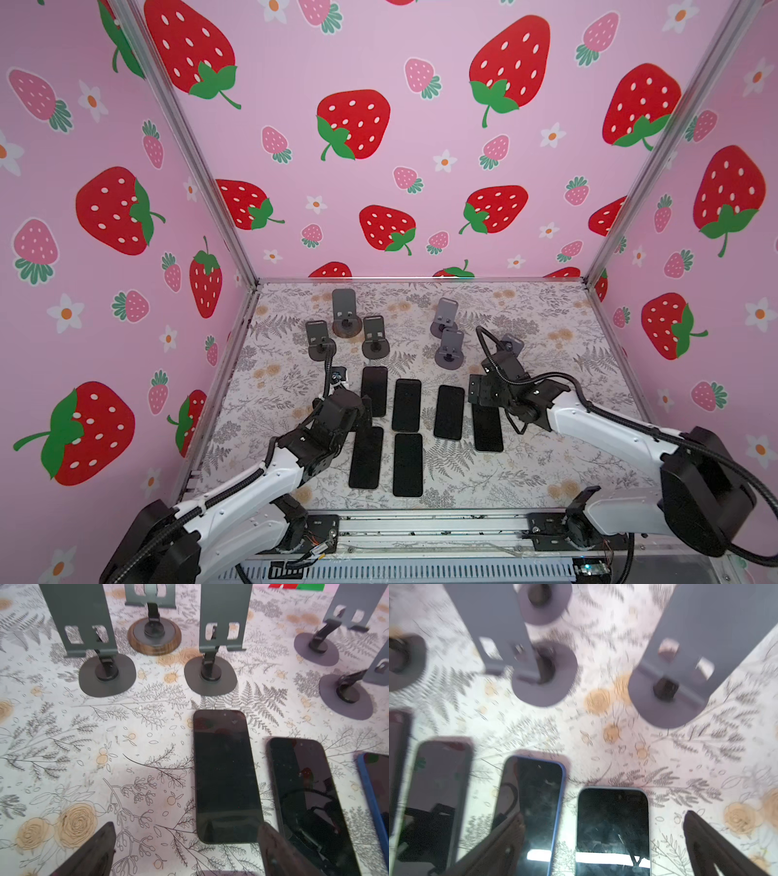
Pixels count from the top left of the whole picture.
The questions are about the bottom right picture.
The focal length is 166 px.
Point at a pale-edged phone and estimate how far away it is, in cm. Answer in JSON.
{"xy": [612, 826], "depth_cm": 16.5}
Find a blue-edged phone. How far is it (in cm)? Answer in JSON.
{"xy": [534, 800], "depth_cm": 17.5}
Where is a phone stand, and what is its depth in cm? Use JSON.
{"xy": [689, 660], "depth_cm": 11.8}
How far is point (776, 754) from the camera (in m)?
0.161
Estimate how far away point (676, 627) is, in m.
0.112
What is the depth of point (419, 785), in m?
0.195
